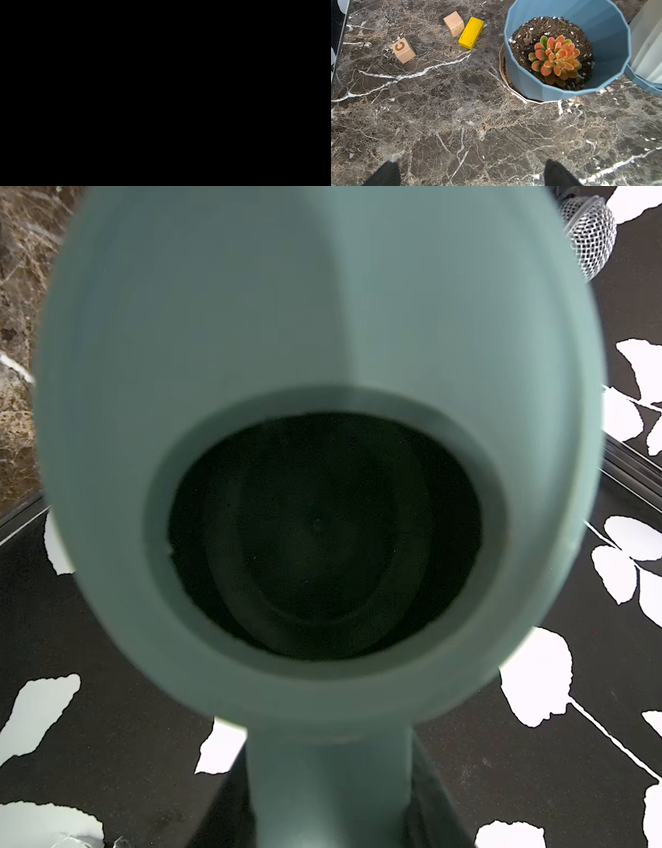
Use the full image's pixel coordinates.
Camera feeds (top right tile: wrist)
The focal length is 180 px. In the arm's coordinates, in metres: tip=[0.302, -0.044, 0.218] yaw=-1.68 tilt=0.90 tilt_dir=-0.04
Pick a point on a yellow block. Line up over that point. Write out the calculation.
Yellow block: at (470, 33)
Spot straight below the gripper: (484, 159)
Error right in the image ≈ -0.017 m
Error up in the image ≈ 0.207 m
Image right, in the arm's axes = (cos(yaw), sin(yaw)) = (cos(-1.68), sin(-1.68)) = (-0.109, -0.994)
Image up, in the arm's axes = (-sin(yaw), cos(yaw)) = (0.994, -0.109)
Move = error right × image right + error up × image up = -0.017 × (-0.109, -0.994) + 0.207 × (0.994, -0.109) = (0.208, -0.006) m
New position = tip + move = (0.302, -0.044) + (0.208, -0.006) = (0.510, -0.050) m
Distance to move = √(0.208² + (-0.006)²) = 0.208 m
Lined up before the move (within 0.02 m)? 0.208 ≥ 0.02, so no
